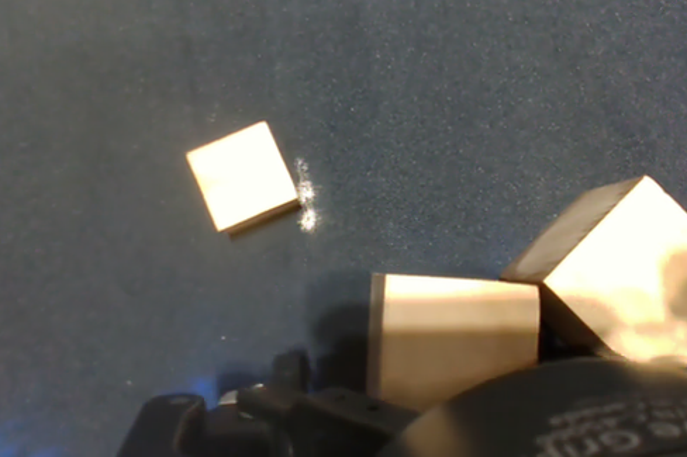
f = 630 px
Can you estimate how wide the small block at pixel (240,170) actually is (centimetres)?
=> 3.0 centimetres
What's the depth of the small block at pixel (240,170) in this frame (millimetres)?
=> 220 millimetres
